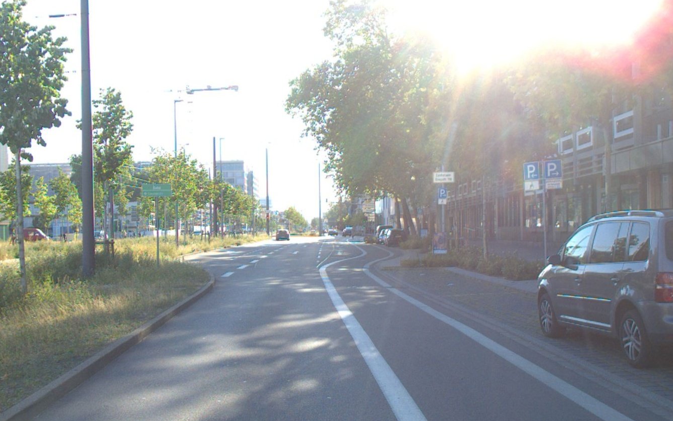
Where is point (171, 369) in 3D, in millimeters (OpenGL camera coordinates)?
(-1835, -1687, -8935)

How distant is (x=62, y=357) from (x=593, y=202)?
35.2 metres

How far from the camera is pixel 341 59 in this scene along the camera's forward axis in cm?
5335

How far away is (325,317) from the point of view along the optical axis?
14.6m

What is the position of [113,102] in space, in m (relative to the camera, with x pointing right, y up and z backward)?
(-7.24, 3.34, -26.18)

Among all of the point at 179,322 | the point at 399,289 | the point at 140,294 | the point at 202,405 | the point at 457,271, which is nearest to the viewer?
the point at 202,405

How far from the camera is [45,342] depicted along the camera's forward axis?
10481mm

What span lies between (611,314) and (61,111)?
34.1 ft

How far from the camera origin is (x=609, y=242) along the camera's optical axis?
10.1m

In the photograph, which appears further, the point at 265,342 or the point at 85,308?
the point at 85,308

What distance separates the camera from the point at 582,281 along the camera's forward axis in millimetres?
10489

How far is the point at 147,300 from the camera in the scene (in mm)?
16064

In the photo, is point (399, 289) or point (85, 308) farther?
point (399, 289)

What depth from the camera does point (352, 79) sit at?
4804 cm

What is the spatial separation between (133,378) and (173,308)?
6.68 m

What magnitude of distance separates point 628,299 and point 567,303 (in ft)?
5.06

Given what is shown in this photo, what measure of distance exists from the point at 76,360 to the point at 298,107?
144 ft

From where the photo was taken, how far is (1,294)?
13.7 meters

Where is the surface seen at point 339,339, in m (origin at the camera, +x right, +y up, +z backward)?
(0.03, -1.77, -11.75)

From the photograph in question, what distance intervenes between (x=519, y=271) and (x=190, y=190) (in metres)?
31.2

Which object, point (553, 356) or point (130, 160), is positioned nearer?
point (553, 356)

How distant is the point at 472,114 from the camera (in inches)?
1191

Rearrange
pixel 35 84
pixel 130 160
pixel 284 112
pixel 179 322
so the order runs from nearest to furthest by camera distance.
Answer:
1. pixel 179 322
2. pixel 35 84
3. pixel 130 160
4. pixel 284 112
